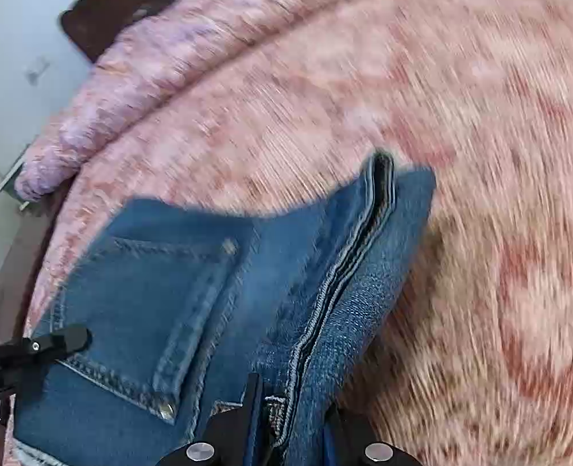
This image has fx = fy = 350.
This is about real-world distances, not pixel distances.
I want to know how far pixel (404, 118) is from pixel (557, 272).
Roughly 17.9 centimeters.
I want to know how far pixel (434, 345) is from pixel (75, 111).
Roughly 108.9 centimeters.
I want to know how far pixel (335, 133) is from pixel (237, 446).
Roughly 27.6 centimeters.
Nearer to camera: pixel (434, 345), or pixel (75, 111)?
Pixel (434, 345).
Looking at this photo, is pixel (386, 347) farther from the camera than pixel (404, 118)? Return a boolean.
False
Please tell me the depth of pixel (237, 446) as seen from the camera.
Roughly 7.4 centimeters.
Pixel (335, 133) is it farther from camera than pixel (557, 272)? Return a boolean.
True
